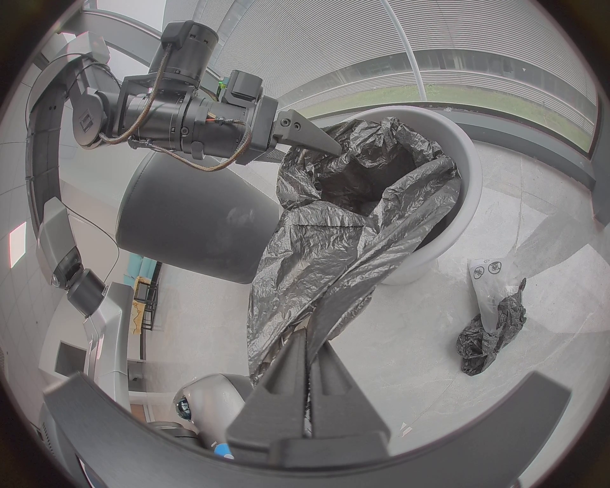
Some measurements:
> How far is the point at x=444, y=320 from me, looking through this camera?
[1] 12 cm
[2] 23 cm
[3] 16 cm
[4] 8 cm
2
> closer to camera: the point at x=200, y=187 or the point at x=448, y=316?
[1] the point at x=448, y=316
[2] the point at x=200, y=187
1
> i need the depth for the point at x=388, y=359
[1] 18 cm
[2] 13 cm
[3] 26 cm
3
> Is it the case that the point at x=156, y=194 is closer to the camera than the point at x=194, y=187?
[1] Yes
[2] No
1
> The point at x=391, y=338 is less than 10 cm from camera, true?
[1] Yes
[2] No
2
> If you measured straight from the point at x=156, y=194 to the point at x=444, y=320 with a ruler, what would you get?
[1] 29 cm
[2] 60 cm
2
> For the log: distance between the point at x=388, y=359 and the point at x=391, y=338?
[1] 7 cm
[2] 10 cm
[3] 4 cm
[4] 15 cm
3
